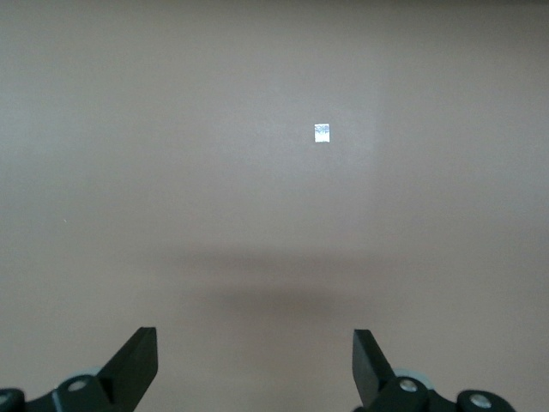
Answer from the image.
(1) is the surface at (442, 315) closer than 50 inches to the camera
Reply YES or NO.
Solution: YES
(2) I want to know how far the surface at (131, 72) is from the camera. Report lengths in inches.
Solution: 22.2
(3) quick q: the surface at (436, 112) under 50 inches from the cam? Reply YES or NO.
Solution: YES
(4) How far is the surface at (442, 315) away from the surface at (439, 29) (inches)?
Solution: 19.0
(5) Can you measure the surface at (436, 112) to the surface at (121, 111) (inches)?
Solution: 21.1
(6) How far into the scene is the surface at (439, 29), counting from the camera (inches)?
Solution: 21.3
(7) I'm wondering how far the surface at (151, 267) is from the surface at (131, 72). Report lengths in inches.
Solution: 13.3
